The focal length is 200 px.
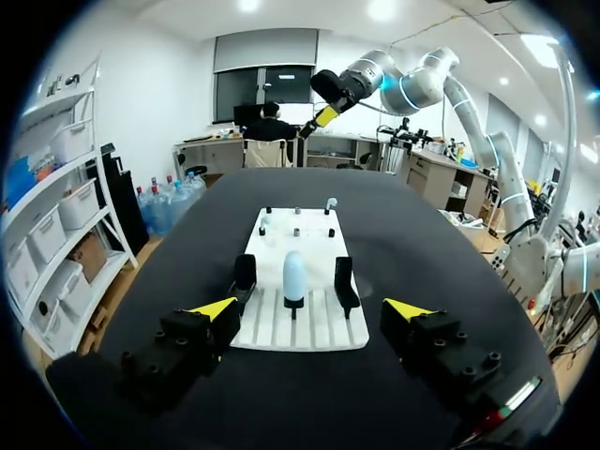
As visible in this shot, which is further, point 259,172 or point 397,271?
point 259,172

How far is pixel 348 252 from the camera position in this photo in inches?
12.39

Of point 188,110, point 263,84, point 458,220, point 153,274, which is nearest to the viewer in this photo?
point 153,274

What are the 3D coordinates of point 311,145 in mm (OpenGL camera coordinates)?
(33, 1116, -2489)

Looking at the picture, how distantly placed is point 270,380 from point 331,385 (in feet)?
0.187

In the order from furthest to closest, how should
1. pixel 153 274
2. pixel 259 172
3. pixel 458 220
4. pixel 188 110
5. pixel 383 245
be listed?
pixel 188 110
pixel 458 220
pixel 259 172
pixel 383 245
pixel 153 274

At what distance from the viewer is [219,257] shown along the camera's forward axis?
28.8 cm

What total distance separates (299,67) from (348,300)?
10.267ft

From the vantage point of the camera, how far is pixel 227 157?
248.1cm

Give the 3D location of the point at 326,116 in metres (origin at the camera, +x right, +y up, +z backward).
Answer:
(0.032, 0.205, -0.319)

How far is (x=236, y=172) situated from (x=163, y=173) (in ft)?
6.383

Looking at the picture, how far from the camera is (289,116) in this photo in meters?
2.278

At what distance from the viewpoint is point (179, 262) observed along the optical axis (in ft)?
0.879

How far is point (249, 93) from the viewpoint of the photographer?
234.7cm

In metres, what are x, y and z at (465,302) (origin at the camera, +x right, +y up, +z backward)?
(0.237, -0.111, -0.214)

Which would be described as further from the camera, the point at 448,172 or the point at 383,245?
the point at 448,172

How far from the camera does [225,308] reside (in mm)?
89

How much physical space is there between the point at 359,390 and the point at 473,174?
237.7cm

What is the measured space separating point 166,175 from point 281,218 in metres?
2.376

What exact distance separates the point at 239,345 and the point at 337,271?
0.461ft

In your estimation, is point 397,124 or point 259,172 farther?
point 397,124

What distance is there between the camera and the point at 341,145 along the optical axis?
2.484 m

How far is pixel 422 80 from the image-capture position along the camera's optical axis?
0.300 m
